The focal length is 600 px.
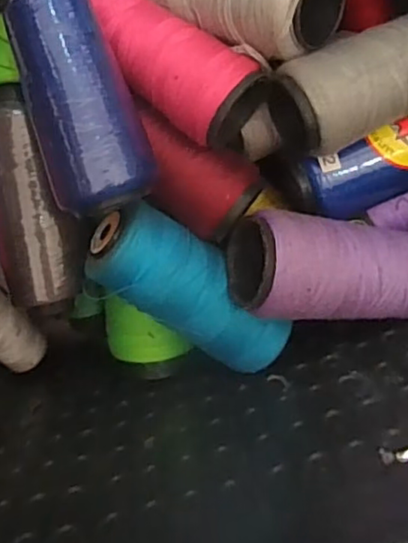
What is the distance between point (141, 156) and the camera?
0.909 feet

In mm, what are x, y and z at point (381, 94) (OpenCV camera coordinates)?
(80, -82, 272)

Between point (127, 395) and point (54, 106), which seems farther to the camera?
point (127, 395)

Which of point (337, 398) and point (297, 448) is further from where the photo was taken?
point (337, 398)

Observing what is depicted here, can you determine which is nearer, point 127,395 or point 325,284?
point 325,284

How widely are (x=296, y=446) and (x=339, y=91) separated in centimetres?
15.2

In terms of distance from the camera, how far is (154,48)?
280 mm

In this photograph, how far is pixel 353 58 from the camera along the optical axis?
0.270m

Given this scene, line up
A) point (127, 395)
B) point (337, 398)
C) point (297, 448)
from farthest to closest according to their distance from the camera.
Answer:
point (127, 395), point (337, 398), point (297, 448)

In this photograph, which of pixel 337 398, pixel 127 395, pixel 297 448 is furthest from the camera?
pixel 127 395

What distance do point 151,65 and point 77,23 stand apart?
0.041m

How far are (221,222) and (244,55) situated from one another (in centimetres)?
8.4

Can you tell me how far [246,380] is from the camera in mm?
340

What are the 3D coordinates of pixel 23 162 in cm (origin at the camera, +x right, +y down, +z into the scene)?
(-9.5, -5.8, 30.1)

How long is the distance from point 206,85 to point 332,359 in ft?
0.516

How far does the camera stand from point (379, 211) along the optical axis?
0.343m

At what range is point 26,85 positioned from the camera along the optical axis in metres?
0.268

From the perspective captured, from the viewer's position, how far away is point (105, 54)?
27.0 centimetres

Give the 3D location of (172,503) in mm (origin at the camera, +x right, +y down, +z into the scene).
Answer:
(-14, 87, 250)

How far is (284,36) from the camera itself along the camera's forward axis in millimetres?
263

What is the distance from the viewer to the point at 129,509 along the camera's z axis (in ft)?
0.829

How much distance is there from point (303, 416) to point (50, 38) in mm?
208
